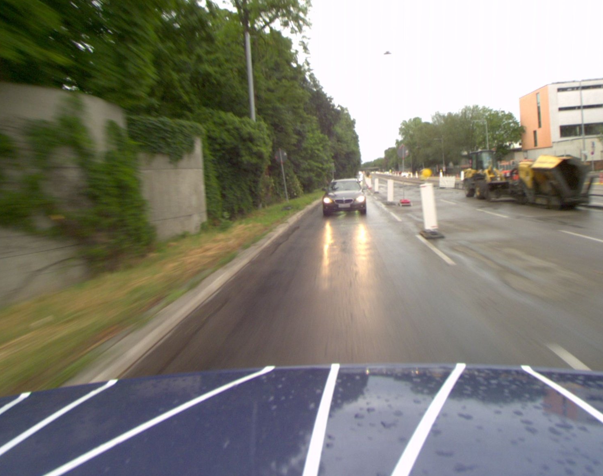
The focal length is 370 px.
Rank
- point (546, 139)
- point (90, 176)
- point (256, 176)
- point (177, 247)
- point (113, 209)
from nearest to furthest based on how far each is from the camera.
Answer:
point (90, 176), point (113, 209), point (177, 247), point (256, 176), point (546, 139)

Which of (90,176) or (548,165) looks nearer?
(90,176)

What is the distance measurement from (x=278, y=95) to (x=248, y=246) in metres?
25.8

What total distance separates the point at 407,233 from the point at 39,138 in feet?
26.7

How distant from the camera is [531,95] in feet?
196

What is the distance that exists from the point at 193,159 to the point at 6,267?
6483 mm

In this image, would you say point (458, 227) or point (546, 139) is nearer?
point (458, 227)

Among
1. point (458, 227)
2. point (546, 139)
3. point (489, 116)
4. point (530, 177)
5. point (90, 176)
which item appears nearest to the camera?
point (90, 176)

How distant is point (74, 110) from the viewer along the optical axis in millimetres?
7412

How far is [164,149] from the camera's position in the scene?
1118cm

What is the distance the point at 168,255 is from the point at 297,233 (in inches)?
141

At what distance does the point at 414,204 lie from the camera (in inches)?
692

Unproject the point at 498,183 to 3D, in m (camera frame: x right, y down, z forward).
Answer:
(9.56, -2.60, 16.98)

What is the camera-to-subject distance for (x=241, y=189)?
16.5 m

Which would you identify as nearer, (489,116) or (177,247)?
(177,247)

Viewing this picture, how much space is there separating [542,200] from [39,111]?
15143 mm

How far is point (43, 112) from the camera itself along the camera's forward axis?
6990 millimetres

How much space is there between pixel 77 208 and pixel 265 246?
3.81 metres

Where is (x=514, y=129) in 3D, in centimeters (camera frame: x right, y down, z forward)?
(3979, -1999, 6335)

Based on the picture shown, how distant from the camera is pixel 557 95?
173ft

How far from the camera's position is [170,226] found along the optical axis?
11740 mm

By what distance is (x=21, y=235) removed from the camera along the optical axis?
6.96m

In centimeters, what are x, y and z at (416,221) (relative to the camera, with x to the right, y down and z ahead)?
(375, -54, 1180)
